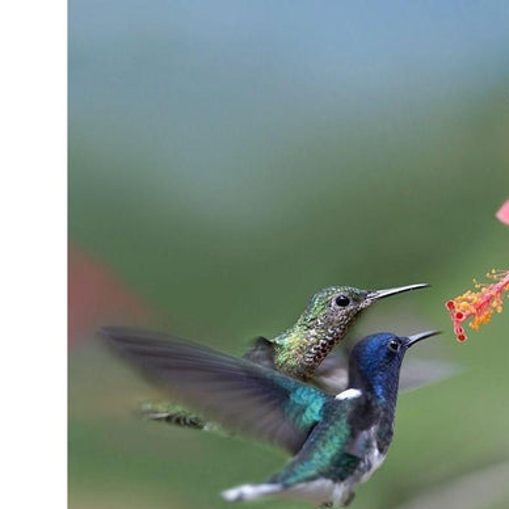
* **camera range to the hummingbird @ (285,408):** 50.3 cm
